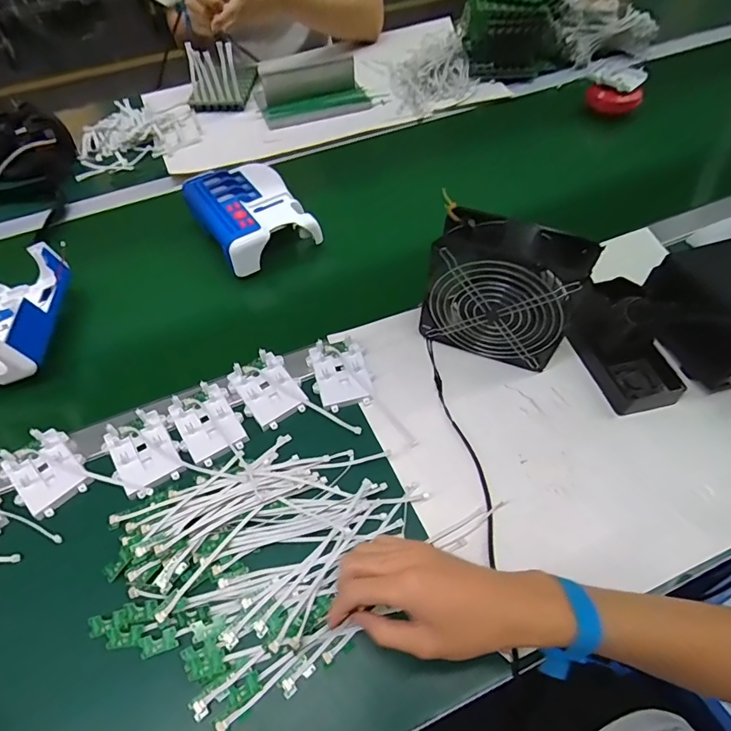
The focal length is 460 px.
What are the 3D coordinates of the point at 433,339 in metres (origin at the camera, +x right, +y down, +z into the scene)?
(0.082, -0.029, 0.566)

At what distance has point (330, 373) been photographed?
20.68 inches

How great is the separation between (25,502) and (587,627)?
50.8cm

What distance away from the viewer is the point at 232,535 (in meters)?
0.414

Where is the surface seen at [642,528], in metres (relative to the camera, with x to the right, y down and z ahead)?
(0.263, 0.157, 0.435)

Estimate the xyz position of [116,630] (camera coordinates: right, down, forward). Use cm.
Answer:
(-21.4, 22.9, 37.0)

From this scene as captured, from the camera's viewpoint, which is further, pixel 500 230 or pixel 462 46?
pixel 462 46

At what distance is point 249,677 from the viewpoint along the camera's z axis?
0.351 meters

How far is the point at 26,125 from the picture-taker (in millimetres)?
789

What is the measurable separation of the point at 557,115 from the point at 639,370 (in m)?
1.058

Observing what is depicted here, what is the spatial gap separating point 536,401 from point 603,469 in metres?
0.097

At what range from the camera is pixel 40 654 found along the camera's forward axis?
1.651ft

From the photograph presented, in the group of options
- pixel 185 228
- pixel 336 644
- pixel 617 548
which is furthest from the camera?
pixel 185 228

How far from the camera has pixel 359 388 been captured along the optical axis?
51.3 cm

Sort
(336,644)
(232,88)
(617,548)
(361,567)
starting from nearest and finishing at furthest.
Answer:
(361,567) → (336,644) → (617,548) → (232,88)

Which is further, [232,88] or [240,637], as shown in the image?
[232,88]

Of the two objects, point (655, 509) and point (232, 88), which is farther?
point (232, 88)

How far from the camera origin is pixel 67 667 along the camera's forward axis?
51.4cm

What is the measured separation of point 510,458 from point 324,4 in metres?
0.918

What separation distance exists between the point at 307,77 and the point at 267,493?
2.605ft

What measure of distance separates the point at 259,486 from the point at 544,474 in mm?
284

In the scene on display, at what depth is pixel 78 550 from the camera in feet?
1.885

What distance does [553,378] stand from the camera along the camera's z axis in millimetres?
530
